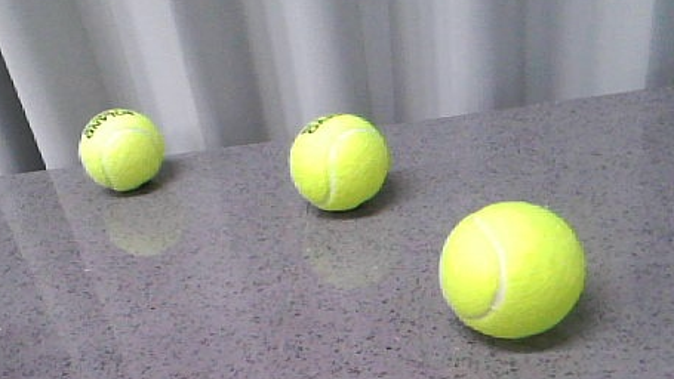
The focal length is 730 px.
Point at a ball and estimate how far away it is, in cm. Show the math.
Location: (513, 267)
Edges: (512, 202), (512, 338)
Size in pixels = 338 - 202 = 136 px
Physical size ≈ 6.5 cm
Depth = focal length · physical size / size in pixels = 730 · 6.5 / 136 = 34.9 cm
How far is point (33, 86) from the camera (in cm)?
66.9
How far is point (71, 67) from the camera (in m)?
0.67
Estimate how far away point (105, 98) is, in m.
0.69
